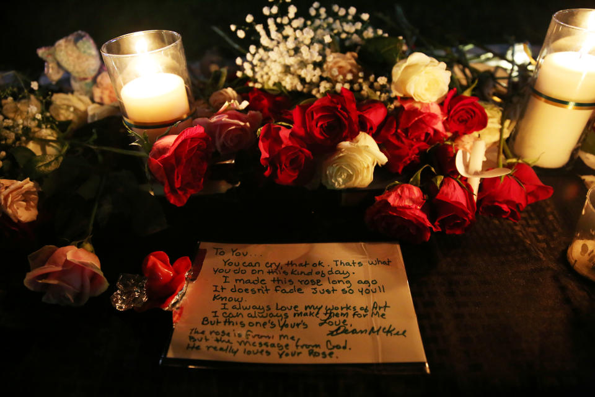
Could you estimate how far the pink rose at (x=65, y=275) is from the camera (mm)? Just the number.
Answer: 358
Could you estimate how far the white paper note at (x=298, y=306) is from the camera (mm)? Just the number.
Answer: 369
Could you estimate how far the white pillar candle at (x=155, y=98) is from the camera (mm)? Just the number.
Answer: 419
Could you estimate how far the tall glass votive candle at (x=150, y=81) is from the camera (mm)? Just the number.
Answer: 440
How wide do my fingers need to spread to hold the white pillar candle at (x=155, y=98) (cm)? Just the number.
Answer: 6.1
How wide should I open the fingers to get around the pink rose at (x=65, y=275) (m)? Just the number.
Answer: 0.061
